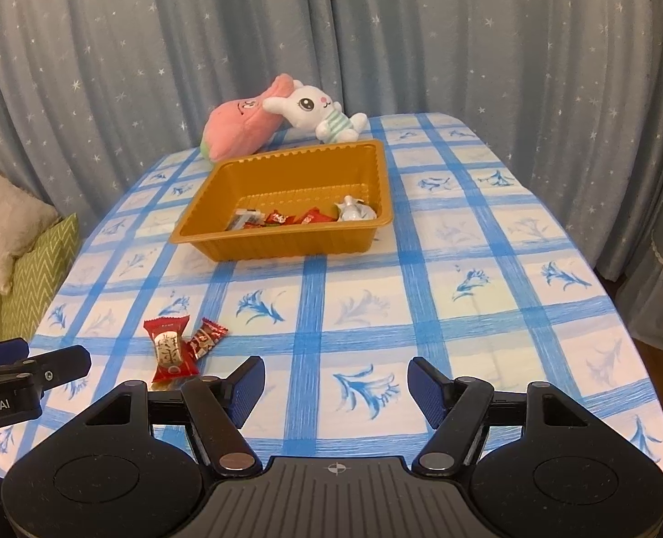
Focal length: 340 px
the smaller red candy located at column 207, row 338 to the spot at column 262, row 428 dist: 11.5 centimetres.
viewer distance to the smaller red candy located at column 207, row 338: 32.9 centimetres.
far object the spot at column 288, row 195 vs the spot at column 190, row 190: The spot at column 190, row 190.
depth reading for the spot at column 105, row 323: 38.4 centimetres.
